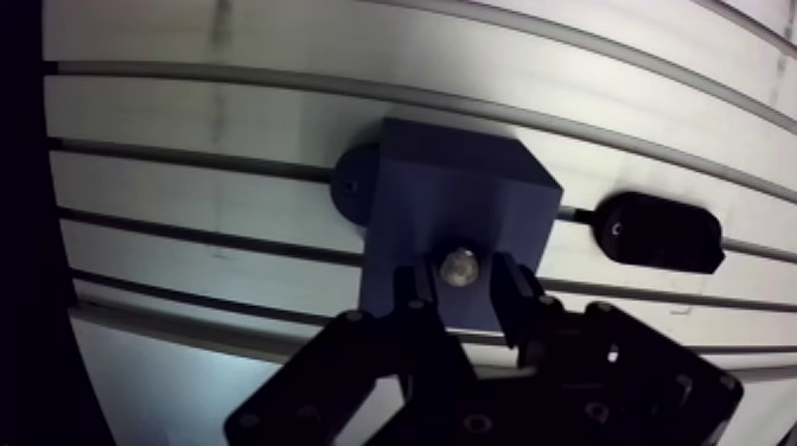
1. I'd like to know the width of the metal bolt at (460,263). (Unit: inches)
0.6
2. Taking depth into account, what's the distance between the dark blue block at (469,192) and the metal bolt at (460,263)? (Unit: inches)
1.1
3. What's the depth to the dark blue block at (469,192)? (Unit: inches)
6.8
